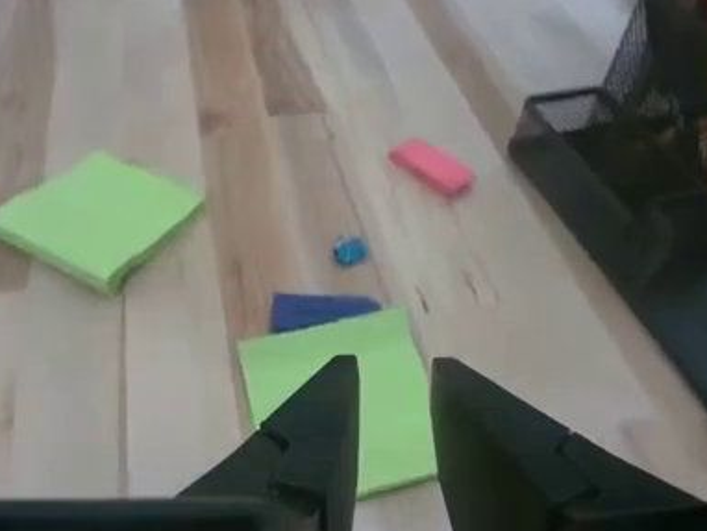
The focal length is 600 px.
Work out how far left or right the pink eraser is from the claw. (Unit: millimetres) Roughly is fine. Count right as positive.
+33
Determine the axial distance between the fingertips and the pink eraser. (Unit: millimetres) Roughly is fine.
255
